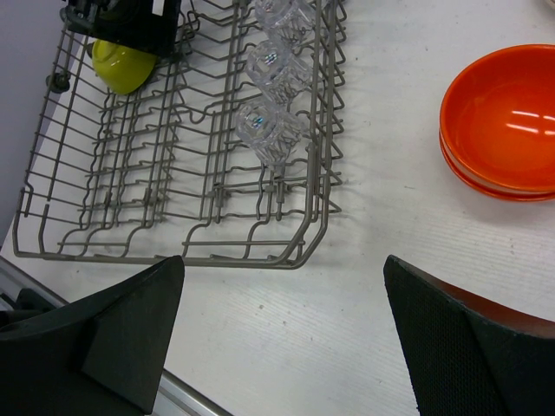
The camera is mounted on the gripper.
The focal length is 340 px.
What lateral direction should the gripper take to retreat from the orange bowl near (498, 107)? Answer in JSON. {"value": "left"}
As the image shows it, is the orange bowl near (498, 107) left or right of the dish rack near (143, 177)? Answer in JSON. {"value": "right"}
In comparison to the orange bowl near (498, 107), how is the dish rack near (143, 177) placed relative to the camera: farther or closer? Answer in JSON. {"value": "farther"}
